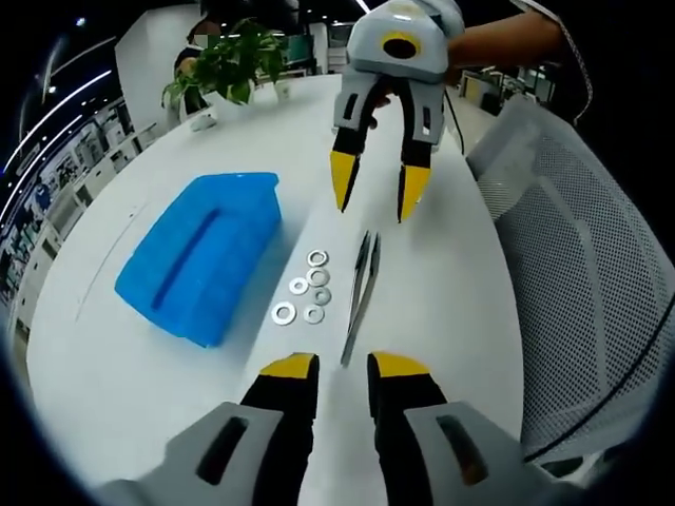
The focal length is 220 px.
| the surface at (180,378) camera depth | 12.6 cm |
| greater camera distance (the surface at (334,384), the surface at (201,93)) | the surface at (201,93) |
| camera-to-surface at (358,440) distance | 10.5 cm |
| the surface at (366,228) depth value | 21.9 cm |
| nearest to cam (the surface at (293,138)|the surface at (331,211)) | the surface at (331,211) |
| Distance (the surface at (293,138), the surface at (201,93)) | 40.7 cm |
